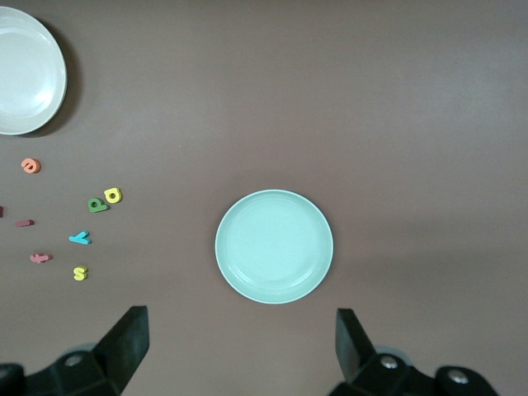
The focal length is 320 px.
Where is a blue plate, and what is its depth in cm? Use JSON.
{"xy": [274, 247], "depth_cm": 55.5}
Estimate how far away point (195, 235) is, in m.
0.56
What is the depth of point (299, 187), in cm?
54.3
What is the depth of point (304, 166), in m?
0.54
